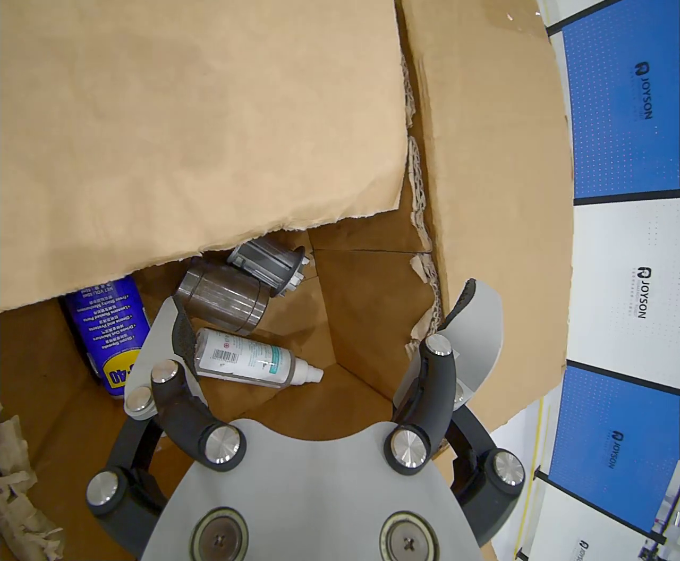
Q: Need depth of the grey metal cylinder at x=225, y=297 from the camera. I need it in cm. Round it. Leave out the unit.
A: 20
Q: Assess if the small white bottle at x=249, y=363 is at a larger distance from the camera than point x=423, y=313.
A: yes
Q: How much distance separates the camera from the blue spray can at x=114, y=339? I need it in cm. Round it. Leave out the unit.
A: 18
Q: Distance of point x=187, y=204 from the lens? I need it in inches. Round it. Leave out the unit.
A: 4
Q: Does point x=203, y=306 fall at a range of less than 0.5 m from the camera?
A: yes
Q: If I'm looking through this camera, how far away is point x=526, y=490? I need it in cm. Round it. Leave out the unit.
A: 234
